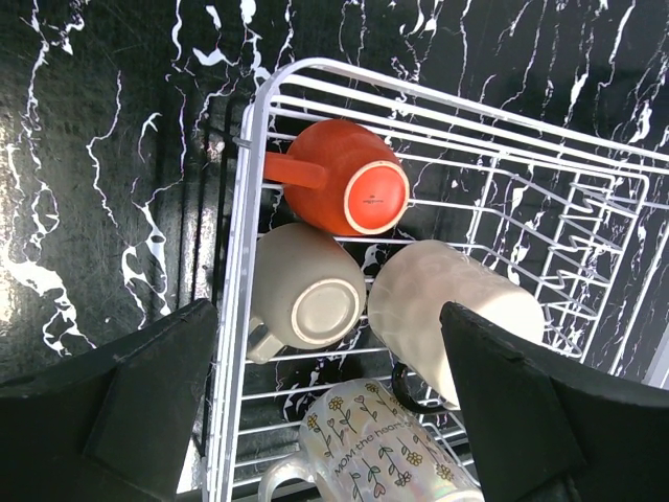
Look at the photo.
Which is safer from a crop that removes the top part of the photo, the patterned mug located at <366, 450> or the orange cup located at <345, 182>?
Answer:
the patterned mug
After rotating the image 180 degrees, would the patterned mug located at <366, 450> be shown lower than the orange cup located at <345, 182>?
Answer:
no
